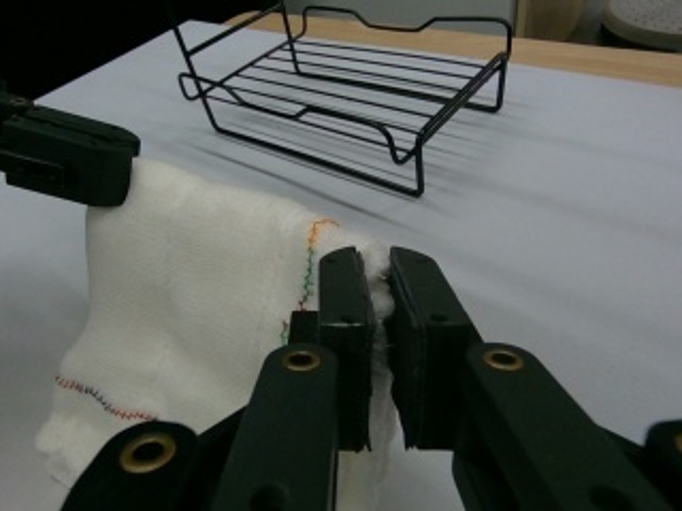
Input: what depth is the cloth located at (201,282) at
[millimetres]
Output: Looks like 148 mm.
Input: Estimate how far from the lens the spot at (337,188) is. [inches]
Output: Depth: 11.8 in.
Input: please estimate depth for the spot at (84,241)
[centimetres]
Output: 30.5 cm or so.
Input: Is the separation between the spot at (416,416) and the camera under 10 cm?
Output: yep
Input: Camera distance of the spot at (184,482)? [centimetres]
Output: Approximately 4.8 cm.
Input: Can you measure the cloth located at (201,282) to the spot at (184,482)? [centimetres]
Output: Somewhere around 10.6 cm.
